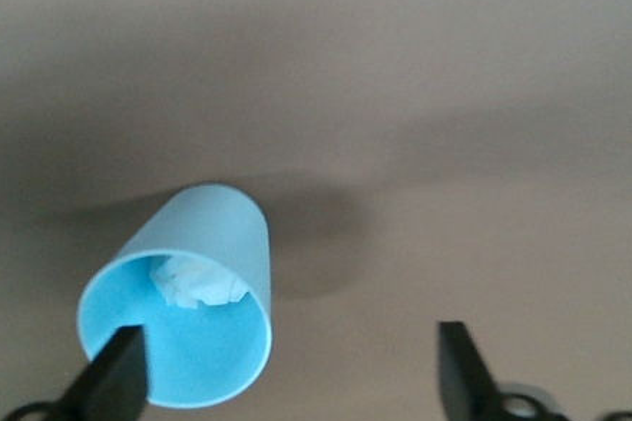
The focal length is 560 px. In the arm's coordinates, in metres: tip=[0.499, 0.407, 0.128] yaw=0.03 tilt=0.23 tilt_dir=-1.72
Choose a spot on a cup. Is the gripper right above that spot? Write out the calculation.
Cup: pixel (208, 352)
Where the gripper would land: (318, 164)
Gap right in the image ~ -0.047 m
Gap up in the image ~ -0.063 m
Image right, in the arm's axes = (cos(yaw), sin(yaw)) = (cos(0.03), sin(0.03)) = (1.000, 0.030)
Image up, in the arm's axes = (-sin(yaw), cos(yaw)) = (-0.030, 1.000)
Move = gap right * image right + gap up * image up = -0.047 * (1.000, 0.030) + (-0.063) * (-0.030, 1.000) = (-0.045, -0.064) m
Goal = tip + move = (0.499, 0.407) + (-0.045, -0.064) = (0.454, 0.343) m
Distance to move = sqrt((-0.045)**2 + (-0.064)**2) = 0.078 m
Lined up (within 0.02 m)? 0.078 >= 0.02, so no
